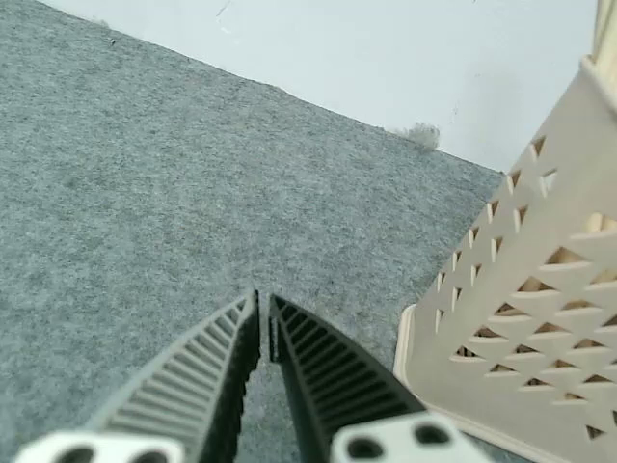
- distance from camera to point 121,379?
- approximately 19.8 cm
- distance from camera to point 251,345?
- approximately 11.4 cm
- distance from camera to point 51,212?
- approximately 25.3 cm
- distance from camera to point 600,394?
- approximately 18.3 cm
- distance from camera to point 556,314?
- approximately 16.6 cm
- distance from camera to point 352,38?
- approximately 37.2 cm
